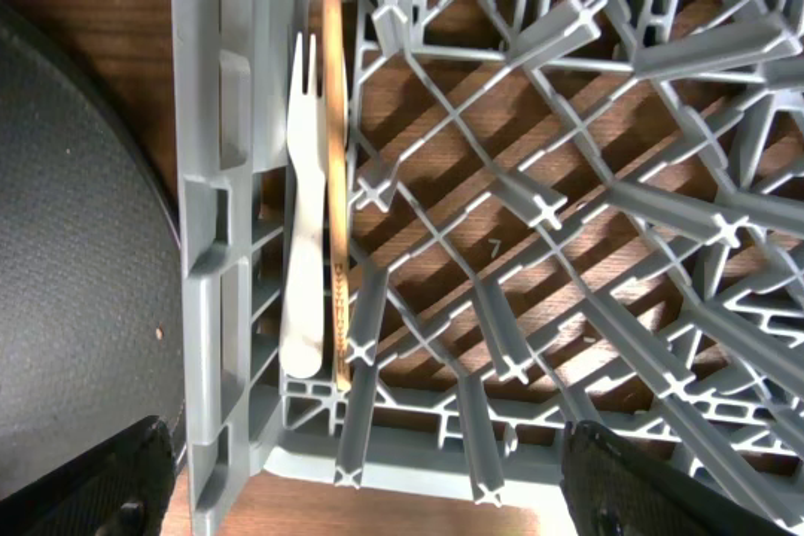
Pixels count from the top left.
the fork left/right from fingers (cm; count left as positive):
+3.4
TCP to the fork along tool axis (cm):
13.8
